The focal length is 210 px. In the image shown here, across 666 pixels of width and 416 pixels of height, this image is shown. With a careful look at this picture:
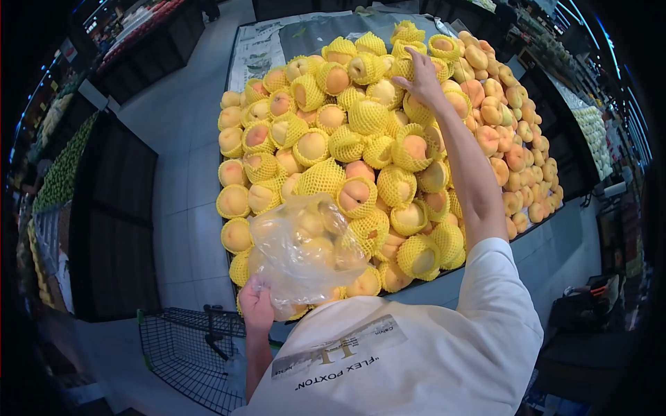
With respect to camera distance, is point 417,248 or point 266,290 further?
point 417,248

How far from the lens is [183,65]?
1658 millimetres

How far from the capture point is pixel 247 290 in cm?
33.8

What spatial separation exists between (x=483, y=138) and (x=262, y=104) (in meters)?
0.618

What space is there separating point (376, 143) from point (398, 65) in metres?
0.193

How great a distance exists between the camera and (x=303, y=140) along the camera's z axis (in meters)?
0.485

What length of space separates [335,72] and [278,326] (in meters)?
0.739

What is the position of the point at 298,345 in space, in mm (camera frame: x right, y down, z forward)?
(-56, 216, 300)

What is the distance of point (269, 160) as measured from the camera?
0.493 metres

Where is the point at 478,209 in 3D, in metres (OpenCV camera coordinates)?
(0.232, -0.006, 0.282)

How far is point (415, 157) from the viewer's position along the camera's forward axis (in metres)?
0.382

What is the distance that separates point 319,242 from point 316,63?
0.476m

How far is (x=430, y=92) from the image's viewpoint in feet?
1.120

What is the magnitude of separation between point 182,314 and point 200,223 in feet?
2.546

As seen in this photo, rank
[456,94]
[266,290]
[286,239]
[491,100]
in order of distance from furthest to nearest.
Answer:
[491,100] → [456,94] → [266,290] → [286,239]

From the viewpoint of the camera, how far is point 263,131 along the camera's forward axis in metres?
0.489

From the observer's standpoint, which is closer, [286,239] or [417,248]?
[286,239]

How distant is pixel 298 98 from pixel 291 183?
22.1 centimetres

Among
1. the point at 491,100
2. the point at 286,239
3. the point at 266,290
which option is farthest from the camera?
the point at 491,100

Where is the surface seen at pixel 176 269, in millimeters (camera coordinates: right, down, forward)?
(-1214, 435, 1303)

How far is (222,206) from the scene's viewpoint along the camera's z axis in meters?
0.496

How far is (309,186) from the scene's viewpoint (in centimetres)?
46.9
